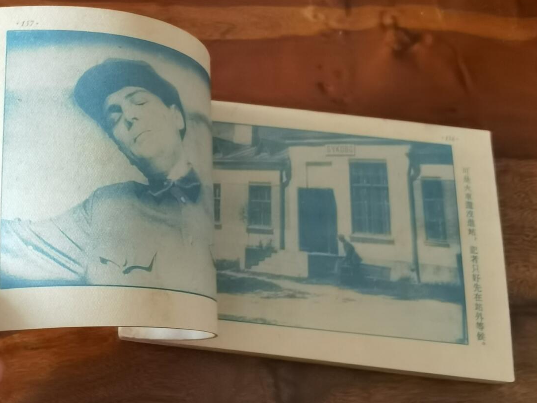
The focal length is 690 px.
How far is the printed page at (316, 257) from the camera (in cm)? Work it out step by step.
Endpoints: (119, 329), (513, 375)
Actual size ≈ 14.3 cm
Size in pixels = √((513 − 119)² + (375 − 329)²) = 397 px
Depth = focal length × actual size / size in pixels = 690 × 14.3 / 397 = 24.9 cm
